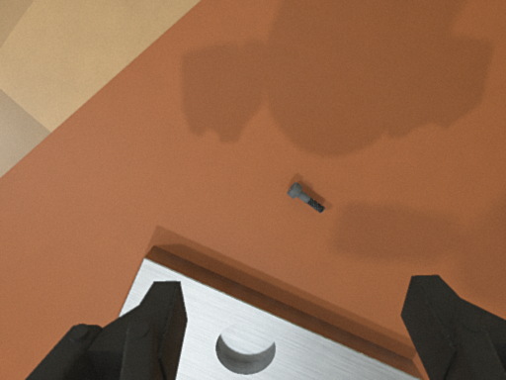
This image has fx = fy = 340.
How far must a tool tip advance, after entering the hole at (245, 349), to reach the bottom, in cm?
0.8
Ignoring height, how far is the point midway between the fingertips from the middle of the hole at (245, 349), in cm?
6.3
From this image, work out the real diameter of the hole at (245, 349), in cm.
3.1
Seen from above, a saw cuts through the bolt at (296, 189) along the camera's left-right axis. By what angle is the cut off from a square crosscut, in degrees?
58
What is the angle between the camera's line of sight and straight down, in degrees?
13
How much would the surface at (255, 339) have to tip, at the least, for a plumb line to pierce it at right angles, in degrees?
0
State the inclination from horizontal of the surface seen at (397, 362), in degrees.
90
